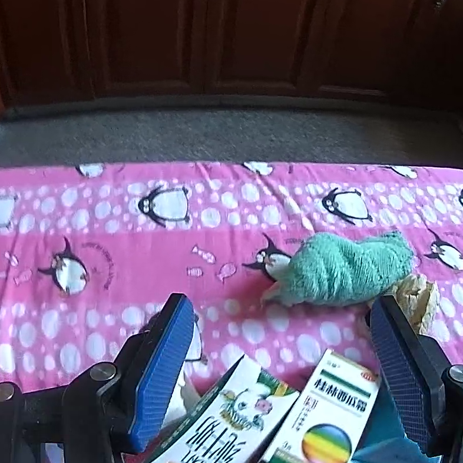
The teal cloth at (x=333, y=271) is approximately two inches in width.
